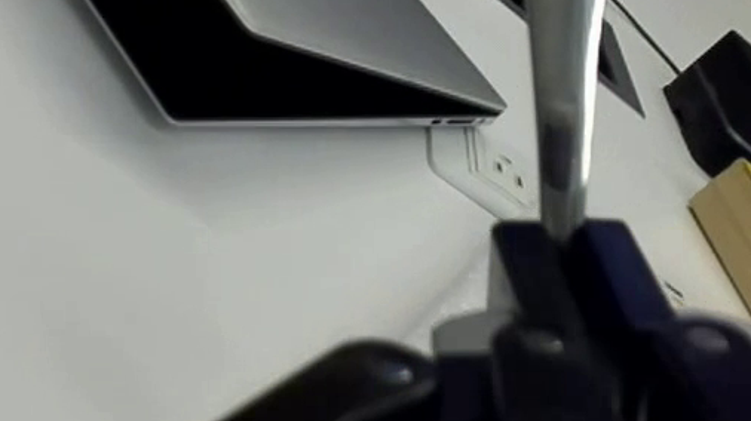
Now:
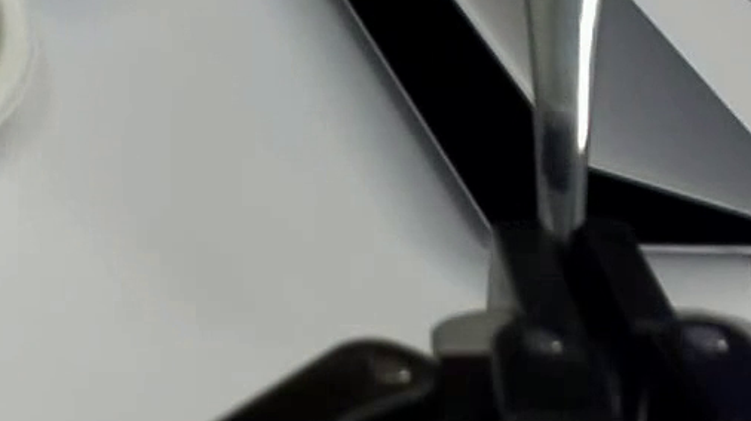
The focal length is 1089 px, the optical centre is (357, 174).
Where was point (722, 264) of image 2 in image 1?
[400, 136]
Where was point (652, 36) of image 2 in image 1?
out of view
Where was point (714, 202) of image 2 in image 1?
[397, 75]
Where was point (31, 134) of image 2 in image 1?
out of view
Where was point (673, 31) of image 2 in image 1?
out of view
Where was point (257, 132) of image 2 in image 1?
out of view
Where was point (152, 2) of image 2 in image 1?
out of view
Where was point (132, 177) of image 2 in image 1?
out of view
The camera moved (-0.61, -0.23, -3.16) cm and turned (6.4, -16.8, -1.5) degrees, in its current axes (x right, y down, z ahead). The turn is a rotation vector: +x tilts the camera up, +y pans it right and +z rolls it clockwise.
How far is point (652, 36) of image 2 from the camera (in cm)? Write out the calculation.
Match in image 1: out of view, so can't triangulate
Estimated depth ≈ 58.1 cm
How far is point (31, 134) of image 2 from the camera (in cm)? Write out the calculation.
Match in image 1: out of view, so can't triangulate
Estimated depth ≈ 30.4 cm
